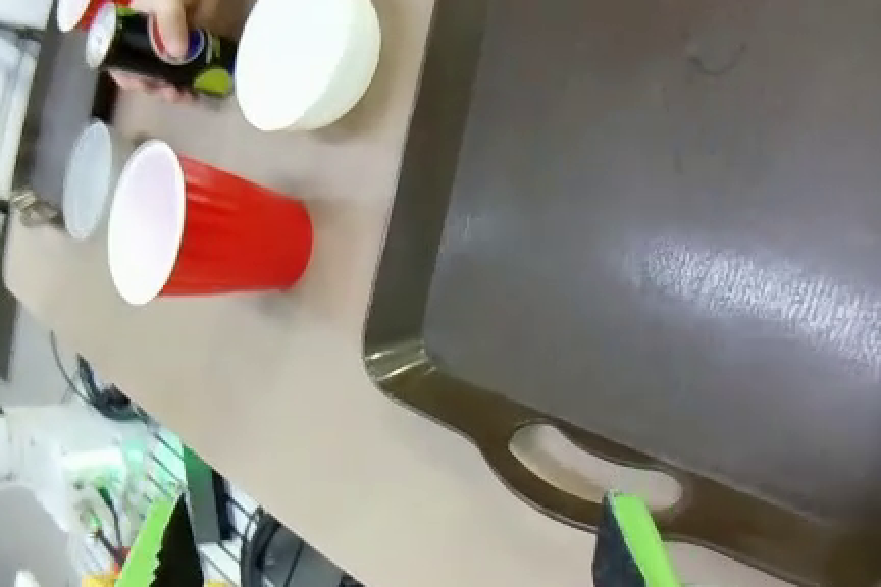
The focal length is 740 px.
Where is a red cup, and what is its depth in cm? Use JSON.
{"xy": [196, 229], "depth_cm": 40.9}
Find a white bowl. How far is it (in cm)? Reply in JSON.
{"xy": [308, 45], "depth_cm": 42.9}
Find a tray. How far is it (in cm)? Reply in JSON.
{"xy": [694, 219], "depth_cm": 29.2}
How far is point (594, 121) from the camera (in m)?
0.330
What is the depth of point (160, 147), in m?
0.430
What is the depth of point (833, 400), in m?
0.244
